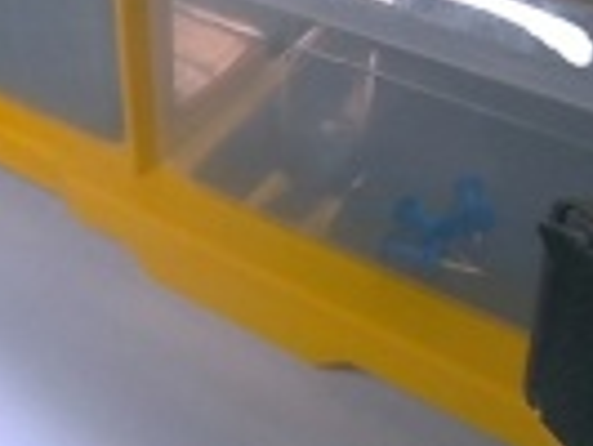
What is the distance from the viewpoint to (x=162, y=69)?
21.6 centimetres

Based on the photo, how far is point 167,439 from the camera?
0.213m

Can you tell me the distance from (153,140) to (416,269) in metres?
0.068

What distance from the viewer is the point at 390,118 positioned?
0.189 metres

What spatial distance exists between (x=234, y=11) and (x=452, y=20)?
53 mm

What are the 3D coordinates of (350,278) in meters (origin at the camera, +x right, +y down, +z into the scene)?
(0.010, 0.012, 0.215)

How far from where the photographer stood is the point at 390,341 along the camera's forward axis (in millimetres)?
208

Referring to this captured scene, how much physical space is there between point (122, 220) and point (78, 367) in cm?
3.8

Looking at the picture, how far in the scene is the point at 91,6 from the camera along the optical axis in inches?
8.69

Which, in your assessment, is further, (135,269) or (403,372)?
(135,269)

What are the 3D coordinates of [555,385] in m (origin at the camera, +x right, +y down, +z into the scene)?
(0.025, 0.016, 0.104)

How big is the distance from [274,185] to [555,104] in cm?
6.7

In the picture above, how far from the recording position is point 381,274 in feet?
0.706

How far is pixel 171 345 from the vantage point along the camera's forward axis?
0.232 metres

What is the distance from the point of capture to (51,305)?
0.782 ft

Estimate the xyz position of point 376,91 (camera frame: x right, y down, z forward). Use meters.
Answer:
(0.014, -0.025, 0.187)

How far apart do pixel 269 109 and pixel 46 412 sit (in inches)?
3.33

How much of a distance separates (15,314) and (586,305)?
6.66 inches

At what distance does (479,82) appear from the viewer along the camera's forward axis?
174 mm
